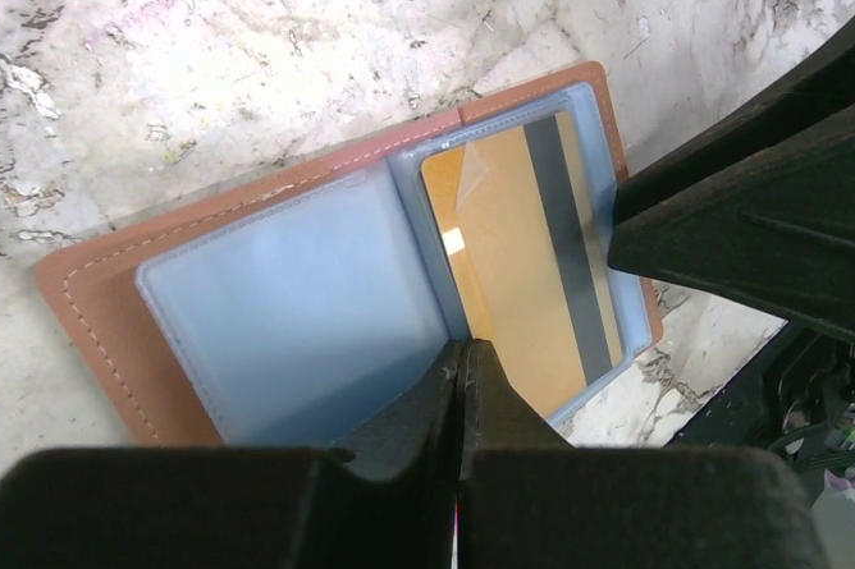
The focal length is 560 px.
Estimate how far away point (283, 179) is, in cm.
12.3
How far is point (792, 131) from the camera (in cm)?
15.0
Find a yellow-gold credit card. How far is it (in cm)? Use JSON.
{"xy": [507, 182], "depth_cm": 15.5}
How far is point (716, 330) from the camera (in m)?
0.25
